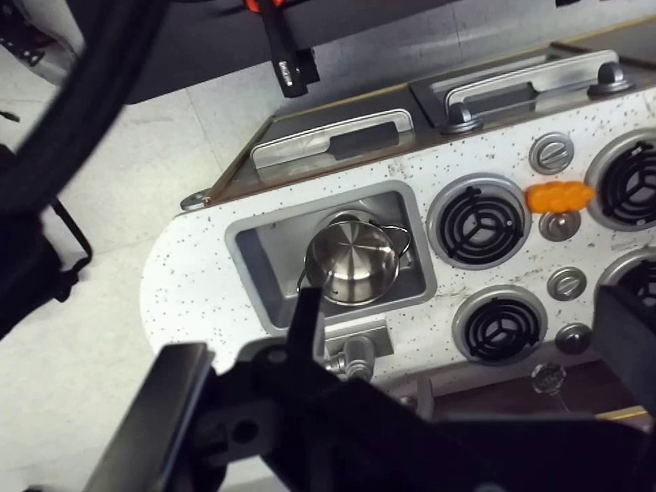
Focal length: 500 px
Width of the silver pot please. I need it in centimetres. Roughly is fine. Reply in plain English.
=> Side to side, the width of the silver pot is about 13 cm.
The silver pot — depth, in centimetres? Roughly is fine. Reply in plain English.
=> From the viewpoint of this photo, the silver pot is 71 cm away.
